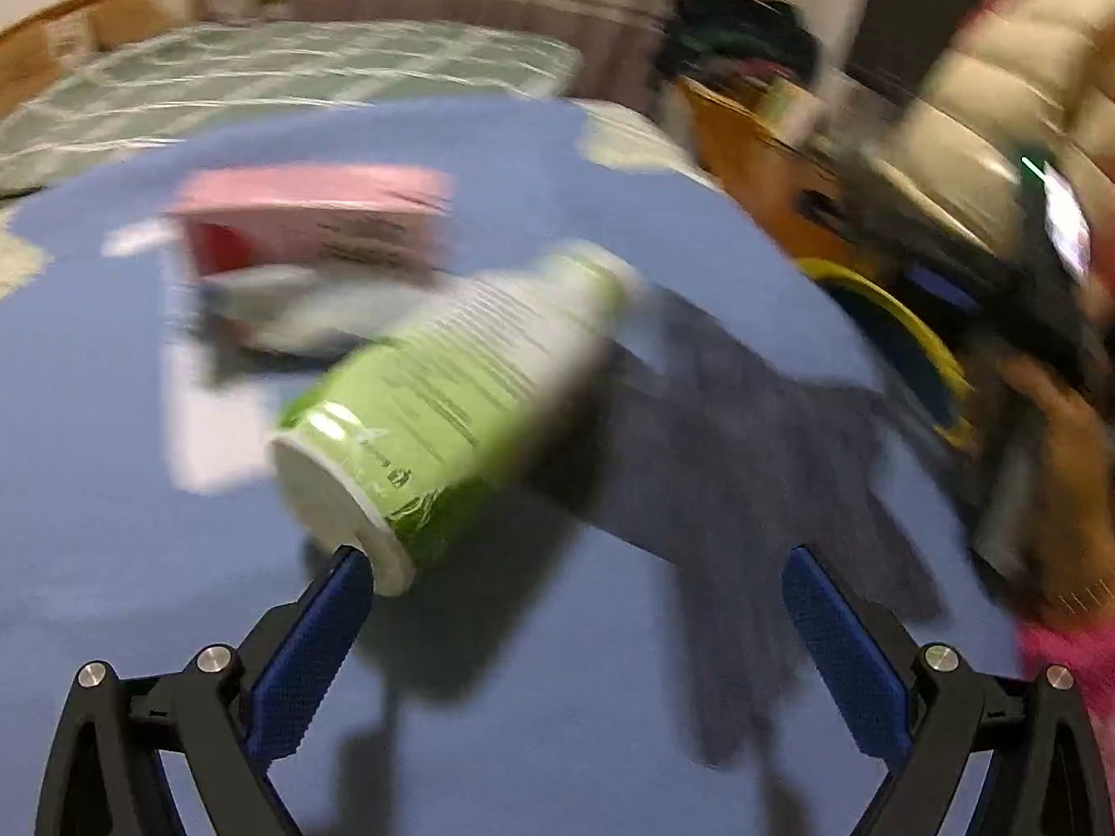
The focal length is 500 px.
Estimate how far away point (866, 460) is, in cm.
20.7
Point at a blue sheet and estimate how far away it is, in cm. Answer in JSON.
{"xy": [496, 693], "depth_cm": 11.8}
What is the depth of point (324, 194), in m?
0.158
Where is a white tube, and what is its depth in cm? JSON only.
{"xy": [276, 285], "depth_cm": 15.5}
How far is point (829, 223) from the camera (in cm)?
90.1
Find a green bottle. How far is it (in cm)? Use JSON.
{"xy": [463, 391], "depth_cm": 11.8}
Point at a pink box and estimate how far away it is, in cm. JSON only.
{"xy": [316, 220], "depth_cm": 16.2}
